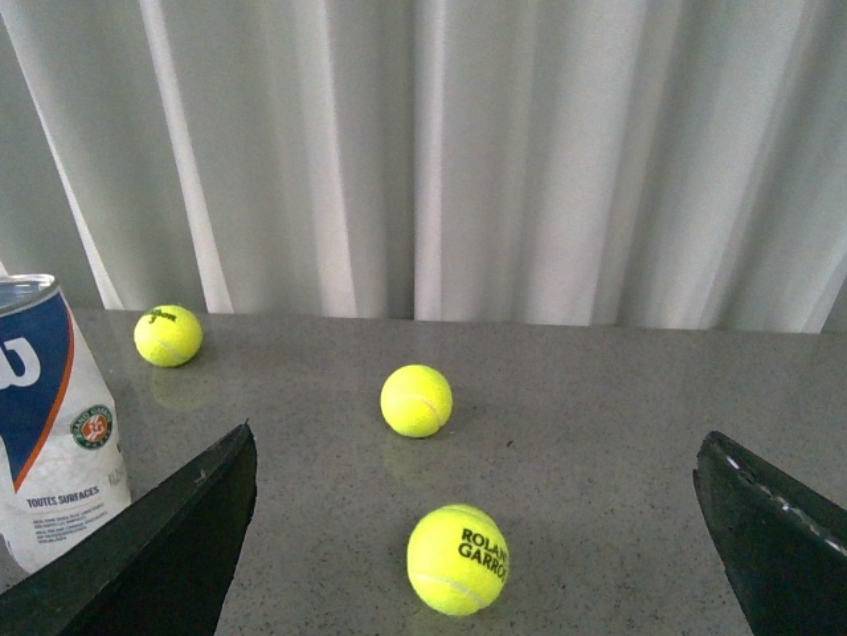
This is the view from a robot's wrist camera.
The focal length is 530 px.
Distance from the claw tips to the can is estimated at 32.6cm.
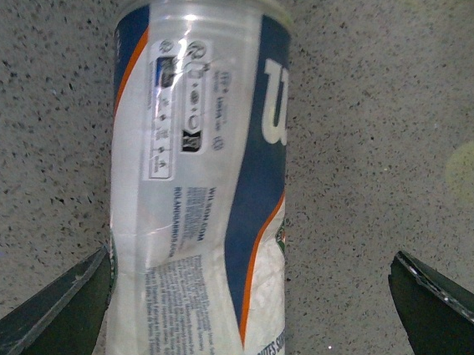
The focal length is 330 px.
Distance from the claw tips to the can is estimated at 2.1cm.
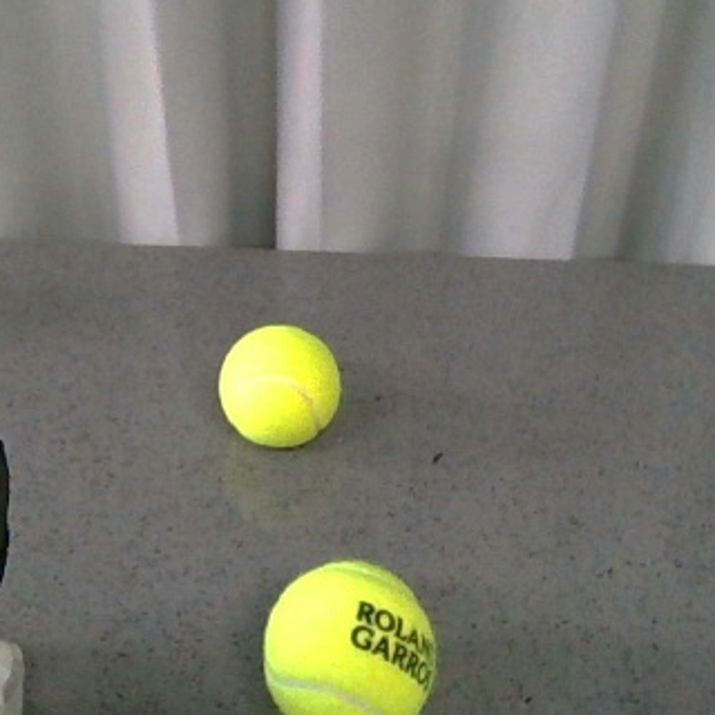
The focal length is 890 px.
Distance from the claw tips to the Wilson tennis ball @ (351, 658) is estimated at 26.5cm.
